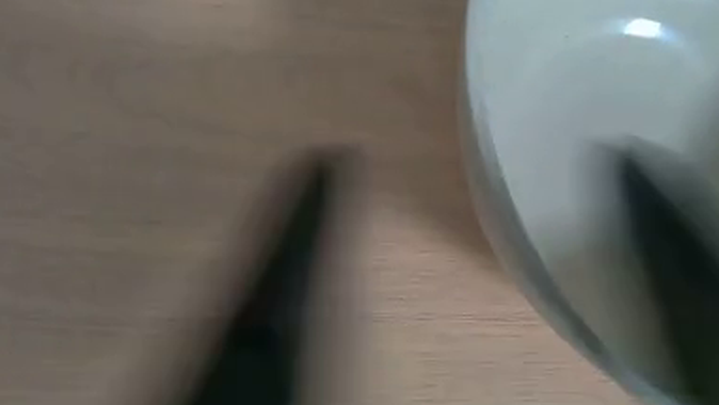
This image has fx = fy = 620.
Operator: depth from camera for the spot at (324,134)
[inches] Answer in JSON.
Robot: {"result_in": 6.3}
Operator: Distance from camera: which is greater, the spot at (710,97) or the spot at (270,191)? Answer in JSON.
Robot: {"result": "spot at (710,97)"}
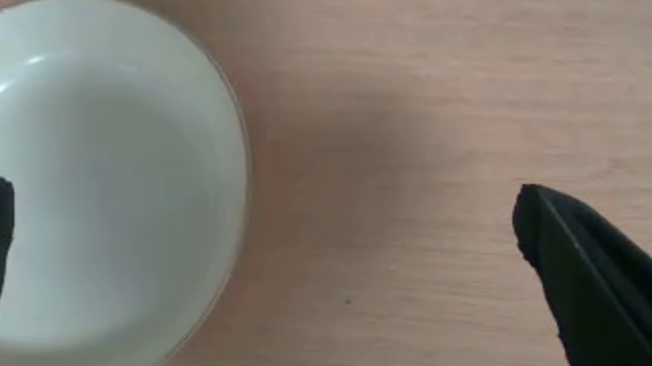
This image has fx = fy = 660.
Operator: depth from camera for the spot at (569,96)
[inches] Answer in JSON.
Robot: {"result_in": 8.5}
